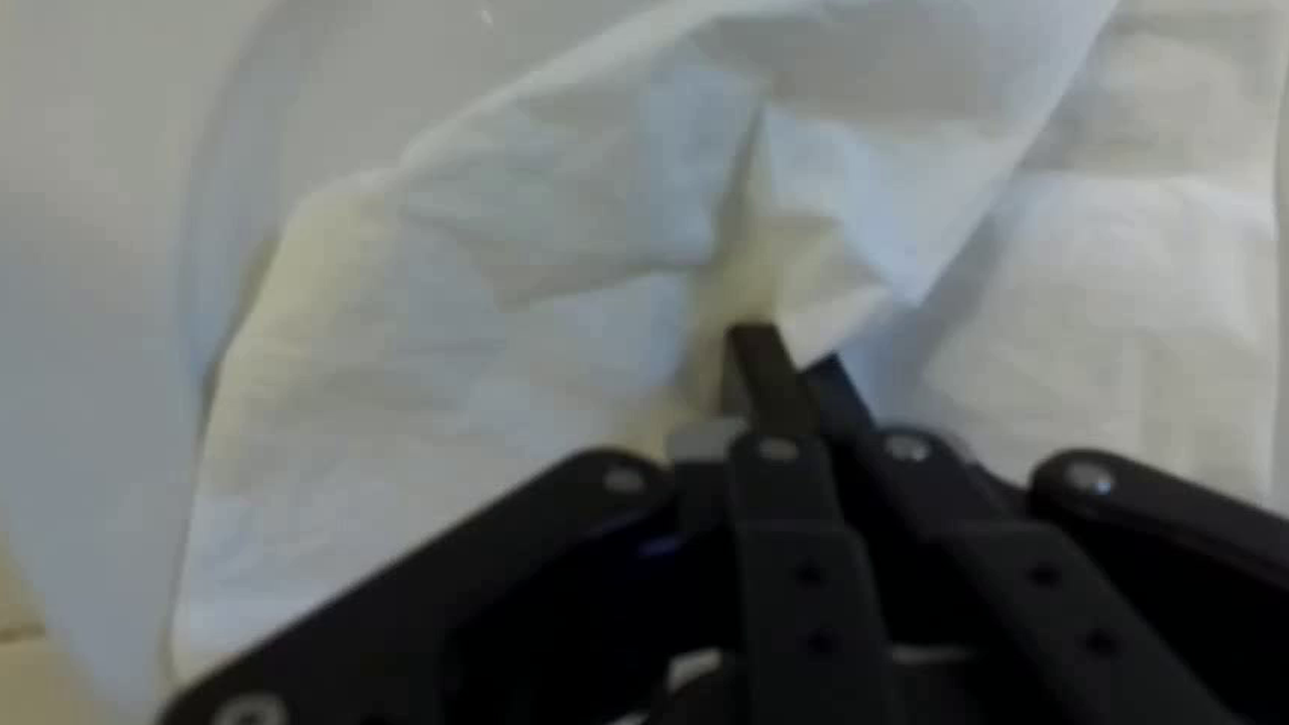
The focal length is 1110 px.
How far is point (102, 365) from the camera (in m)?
0.179
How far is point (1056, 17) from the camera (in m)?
0.162
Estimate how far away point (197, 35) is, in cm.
17.1
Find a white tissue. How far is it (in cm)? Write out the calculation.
Pixel: (742, 165)
Endpoints: (243, 324), (1274, 125)
Apparent span = √((1274 − 243)² + (324 − 125)²) = 1050 px
Actual span ≈ 16.3 cm
Depth = focal length × actual span ÷ apparent span = 1110 × 16.3 ÷ 1050 = 17.2 cm
